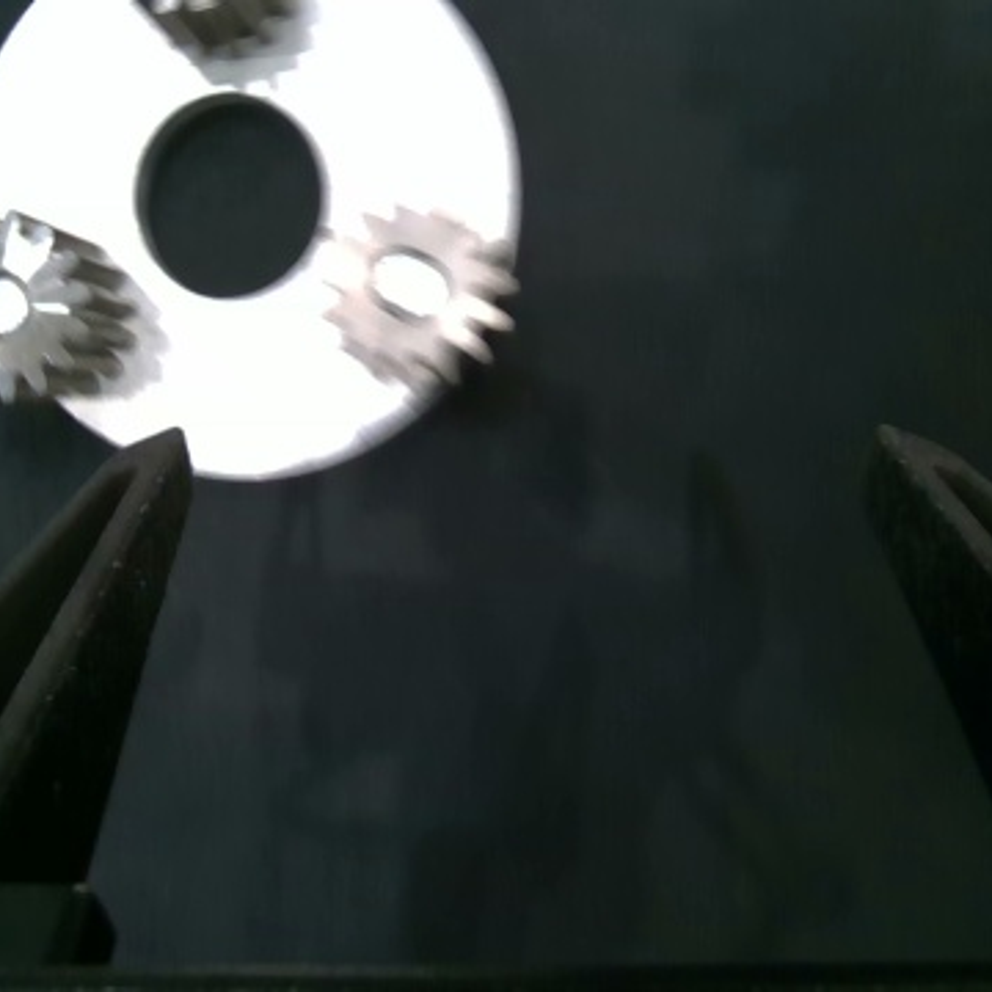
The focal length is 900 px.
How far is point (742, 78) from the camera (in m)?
0.22
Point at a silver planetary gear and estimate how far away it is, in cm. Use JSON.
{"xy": [422, 276], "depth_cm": 22.2}
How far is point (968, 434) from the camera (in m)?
0.22
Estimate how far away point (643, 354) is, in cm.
22.8
